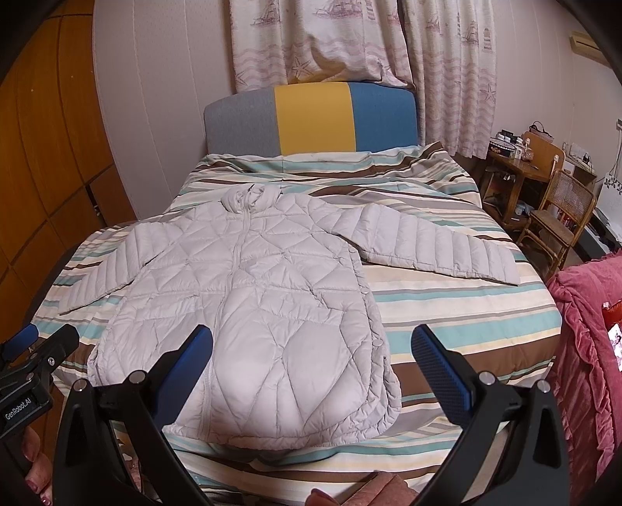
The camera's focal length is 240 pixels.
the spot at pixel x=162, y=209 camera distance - 1.60 m
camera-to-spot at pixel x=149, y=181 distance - 1.43 m
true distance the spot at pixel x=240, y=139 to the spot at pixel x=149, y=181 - 0.95 m
